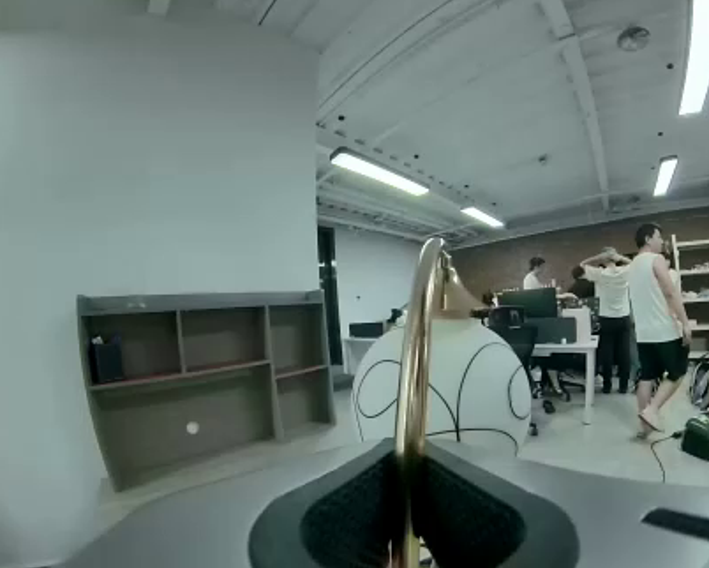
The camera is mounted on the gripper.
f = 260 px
The z-distance from the camera to pixel [339, 73] is 1.45 metres.
Comparing pixel [614, 212] with pixel [175, 457], the object at greater depth is pixel [614, 212].
Looking through the camera, pixel [337, 74] is about 1.47 metres away.
